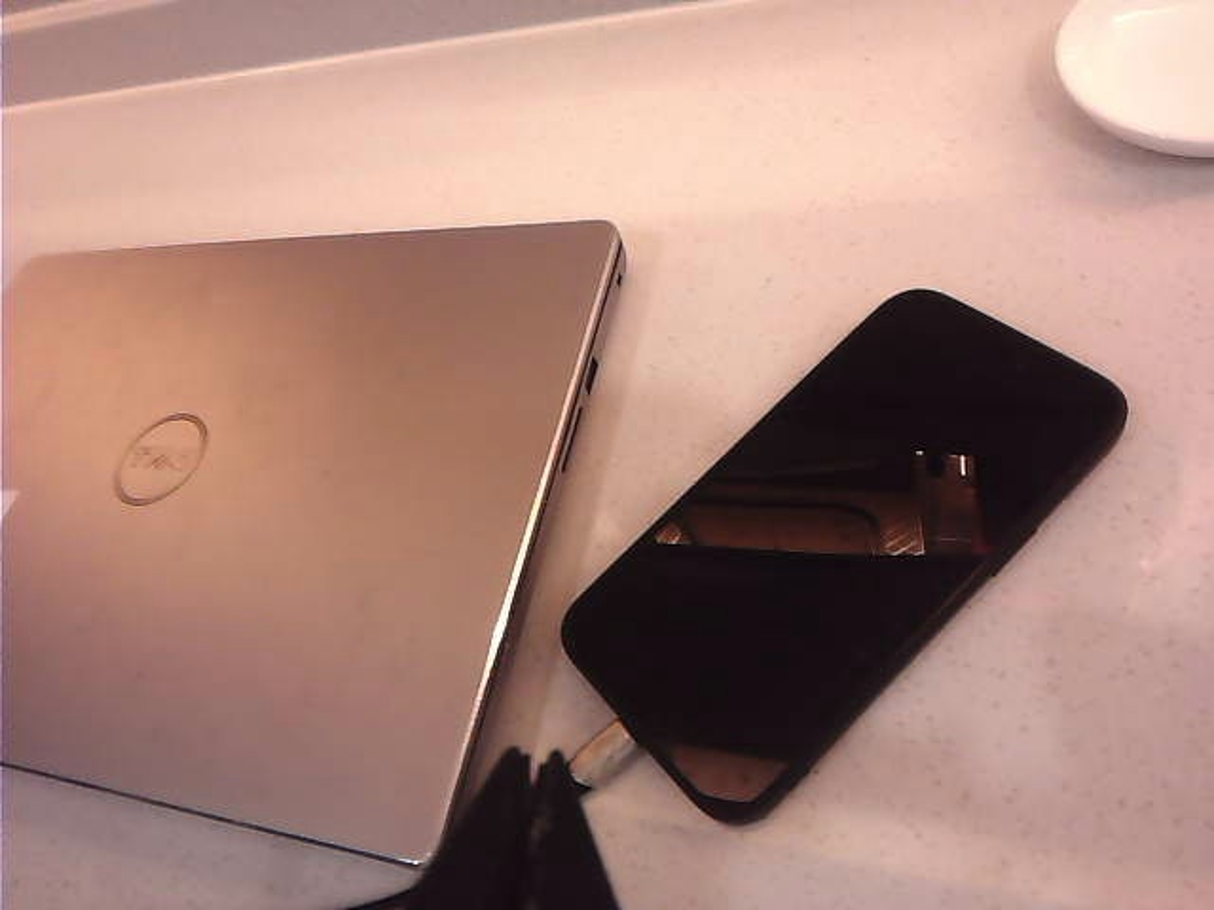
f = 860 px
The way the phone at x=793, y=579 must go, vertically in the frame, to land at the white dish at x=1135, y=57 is up.
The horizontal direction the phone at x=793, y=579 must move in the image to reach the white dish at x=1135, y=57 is right.
